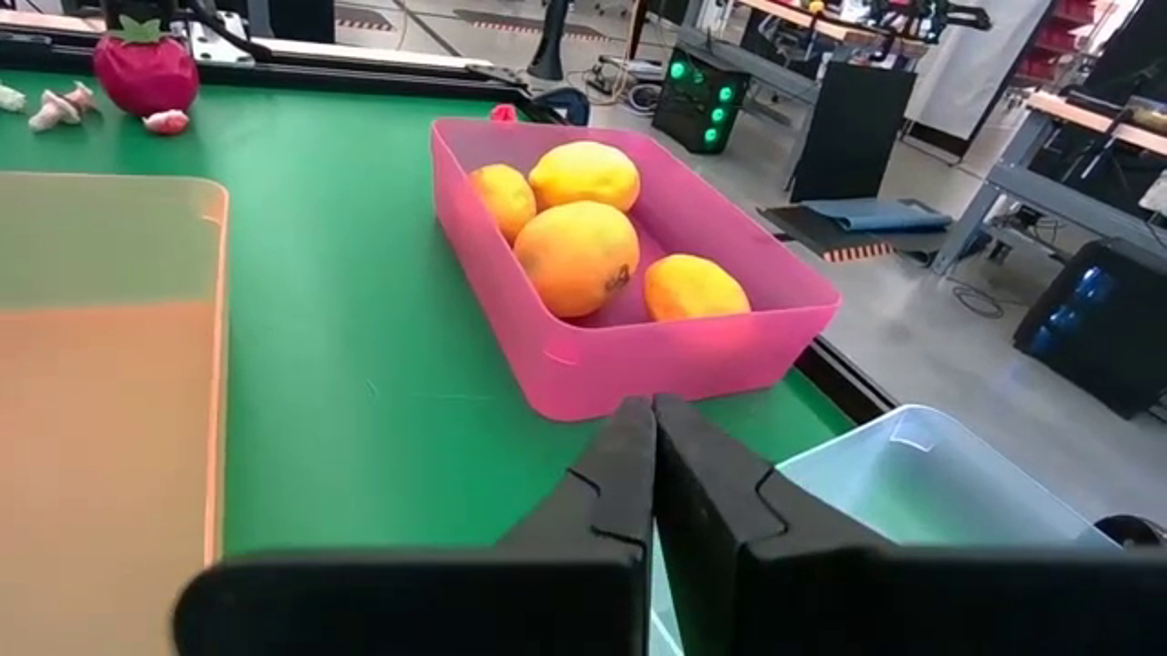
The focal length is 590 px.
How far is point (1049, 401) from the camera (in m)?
2.110
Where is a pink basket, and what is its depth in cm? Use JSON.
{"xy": [613, 356], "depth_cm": 27.9}
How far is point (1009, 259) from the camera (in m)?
3.157
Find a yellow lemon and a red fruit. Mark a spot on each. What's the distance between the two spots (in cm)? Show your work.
Yellow lemon: at (586, 172), depth: about 44.7 cm
Red fruit: at (143, 64), depth: about 44.2 cm
Difference in the image plane: about 34.3 cm
Depth difference = 44.7 - 44.2 = 0.5 cm
Straight-line distance = sqrt(difference in the image plane^2 + depth difference^2) = sqrt(34.3^2 + 0.5^2) = 34.3 cm
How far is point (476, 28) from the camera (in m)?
4.091
